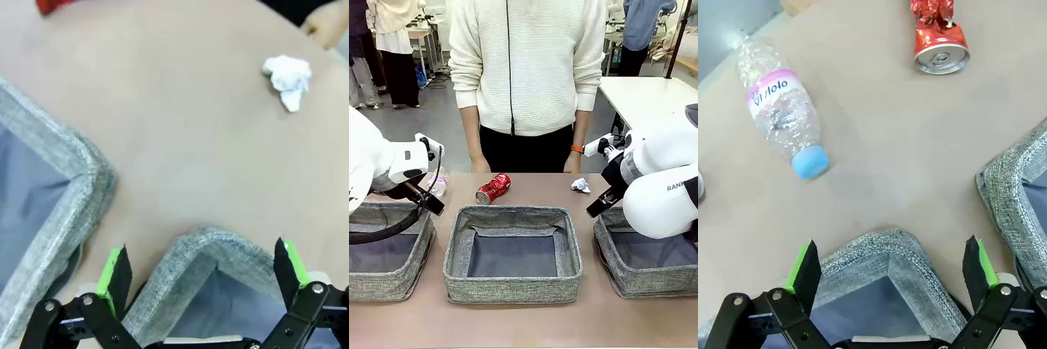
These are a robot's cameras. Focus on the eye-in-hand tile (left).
- lens-to-white crumpled paper ball @ (287, 79) distance: 25.5 centimetres.
- the point at (9, 281) depth: 21.9 centimetres.
- Euclidean the white crumpled paper ball @ (287, 79)–the point at (124, 67): 17.4 centimetres.
- distance from camera to the point at (196, 23): 28.0 centimetres.
